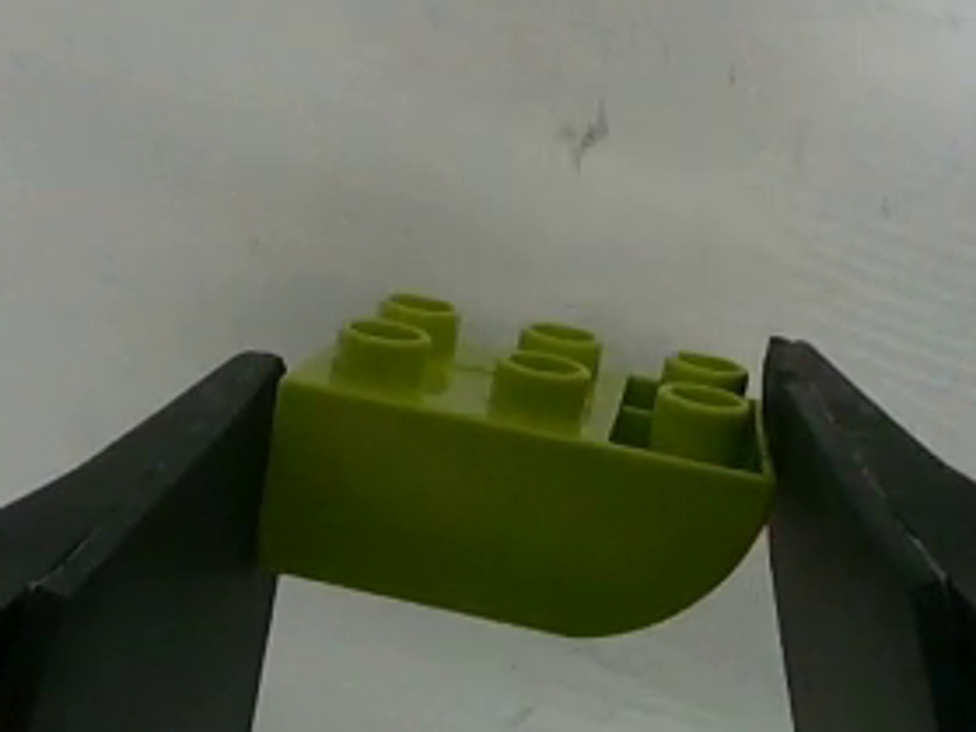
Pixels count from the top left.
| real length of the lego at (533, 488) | 5 cm |
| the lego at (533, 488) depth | 13 cm |
